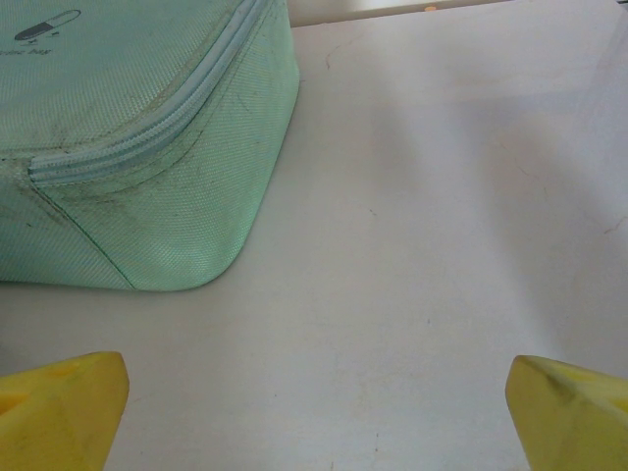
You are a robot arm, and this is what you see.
Query: Check which of the spot at pixel (54, 436) and the spot at pixel (441, 81) is farther from the camera.
Result: the spot at pixel (441, 81)
Query: How far away from the viewer does the spot at pixel (458, 447) sit? A rough figure will do.
Result: Around 5 inches.
Query: Judge whether the spot at pixel (264, 146) lies more than 6 inches away from the camera.
Result: yes
Query: Depth check: is the spot at pixel (125, 346) in front of the spot at pixel (505, 146) from the camera's point of view?
Result: yes
Query: Is the spot at pixel (93, 286) nearer than 3 inches to the camera or not?
Result: no
Query: how far apart the spot at pixel (54, 436) and the spot at pixel (264, 146)
A rough figure will do.
Result: They're about 7 inches apart.
